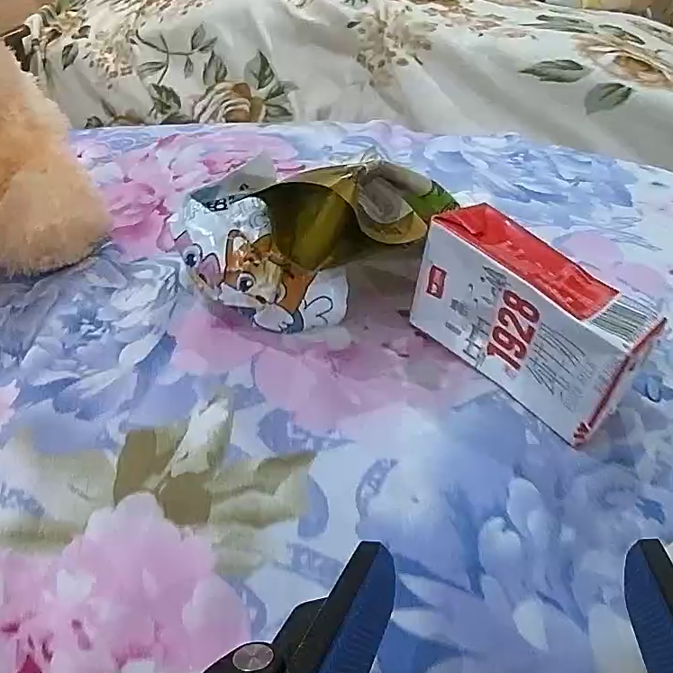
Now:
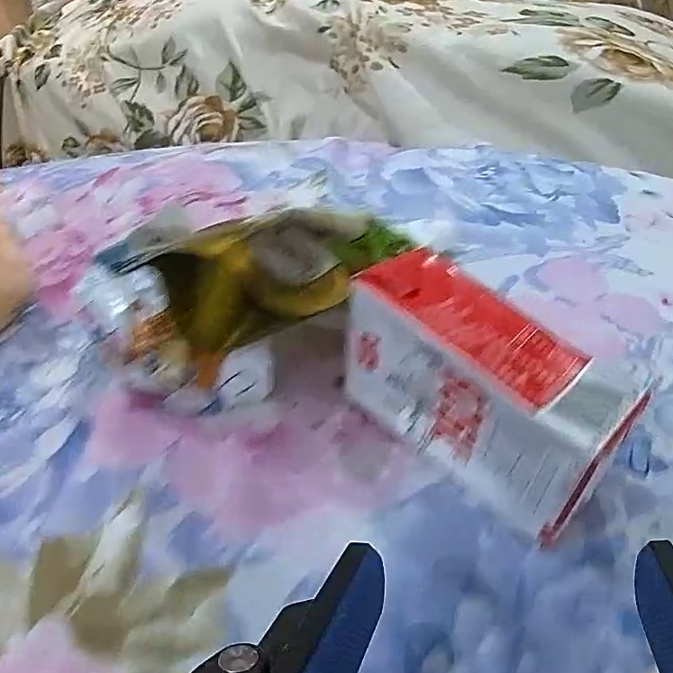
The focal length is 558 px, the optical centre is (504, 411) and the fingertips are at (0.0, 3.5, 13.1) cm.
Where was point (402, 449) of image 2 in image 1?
[460, 365]
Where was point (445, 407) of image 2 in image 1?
[499, 328]
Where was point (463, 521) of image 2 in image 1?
[512, 421]
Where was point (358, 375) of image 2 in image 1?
[424, 303]
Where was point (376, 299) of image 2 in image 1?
[450, 235]
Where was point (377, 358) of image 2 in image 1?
[443, 288]
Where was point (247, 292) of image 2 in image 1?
[346, 222]
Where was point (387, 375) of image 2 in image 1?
[452, 301]
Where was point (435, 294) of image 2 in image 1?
[496, 236]
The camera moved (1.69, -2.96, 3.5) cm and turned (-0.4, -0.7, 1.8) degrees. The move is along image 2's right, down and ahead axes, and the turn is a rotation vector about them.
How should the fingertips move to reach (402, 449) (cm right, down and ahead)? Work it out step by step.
Same point in image 1: (460, 365)
Lens distortion: small
Corrected for the turn = (460, 365) rotated by (0.4, 0.7, -1.8) degrees = (465, 362)
Disparity in y = 362 - 449 = -87 px
Pixels from centre = 362 - 411 = -49 px
Depth = (focal length * move down - pixels from centre * move ahead) / disparity = (558 * (-2.96) - (-49) * 3.5) / (-87) = (-1651.68 - (-171.5)) / (-87) = -1480.18 / (-87) = 17.0 cm
Right of the camera = (x - centre x) * depth / focal length = (402 - 504) * 17.0 / 558 = -3.1 cm
Down from the camera = (y - centre y) * depth / focal length = (449 - 411) * 17.0 / 558 = 1.2 cm
From the fingertips = (right, down, depth) - fingertips = (-3.1, 1.2, 17.0) - (0.0, 3.5, 13.1) = (-3.1, -2.3, 3.9) cm
Between the fingers? no
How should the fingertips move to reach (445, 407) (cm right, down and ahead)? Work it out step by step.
Same point in image 1: (499, 328)
Lens distortion: small
Corrected for the turn = (499, 328) rotated by (0.4, 0.7, -1.8) degrees = (503, 324)
Disparity in y = 324 - 407 = -83 px
Pixels from centre = 324 - 411 = -87 px
Depth = (focal length * move down - pixels from centre * move ahead) / disparity = (558 * (-2.96) - (-87) * 3.5) / (-83) = (-1651.68 - (-304.5)) / (-83) = -1347.18 / (-83) = 16.2 cm
Right of the camera = (x - centre x) * depth / focal length = (445 - 504) * 16.2 / 558 = -1.7 cm
Down from the camera = (y - centre y) * depth / focal length = (407 - 411) * 16.2 / 558 = -0.1 cm
From the fingertips = (right, down, depth) - fingertips = (-1.7, -0.1, 16.2) - (0.0, 3.5, 13.1) = (-1.7, -3.6, 3.1) cm
Between the fingers? no
